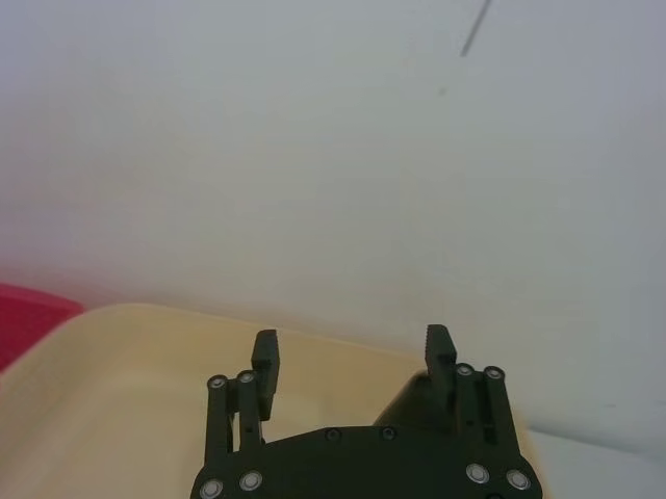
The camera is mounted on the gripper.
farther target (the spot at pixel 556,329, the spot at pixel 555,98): the spot at pixel 556,329
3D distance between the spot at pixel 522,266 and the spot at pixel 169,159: 30.5cm
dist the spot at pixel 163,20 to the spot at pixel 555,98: 28.0cm
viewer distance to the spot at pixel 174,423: 33.8cm
